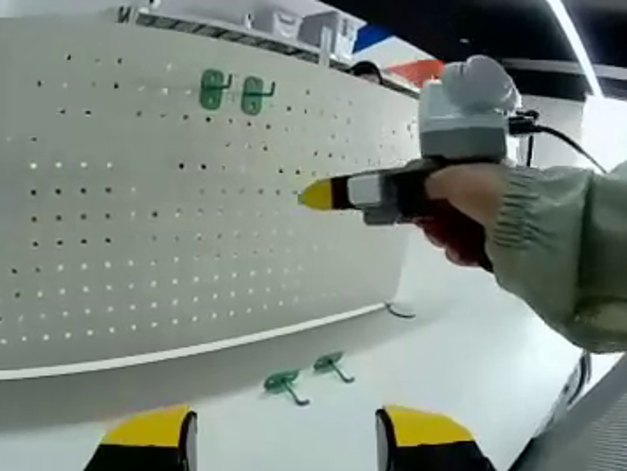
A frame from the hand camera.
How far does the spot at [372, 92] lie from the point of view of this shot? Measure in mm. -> about 513 mm
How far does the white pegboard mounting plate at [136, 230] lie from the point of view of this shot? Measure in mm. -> about 352 mm
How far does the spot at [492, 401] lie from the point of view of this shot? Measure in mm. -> about 401 mm
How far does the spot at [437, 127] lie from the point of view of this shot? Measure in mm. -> about 243 mm
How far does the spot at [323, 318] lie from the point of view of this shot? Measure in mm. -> about 572 mm
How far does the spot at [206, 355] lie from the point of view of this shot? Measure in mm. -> about 435 mm
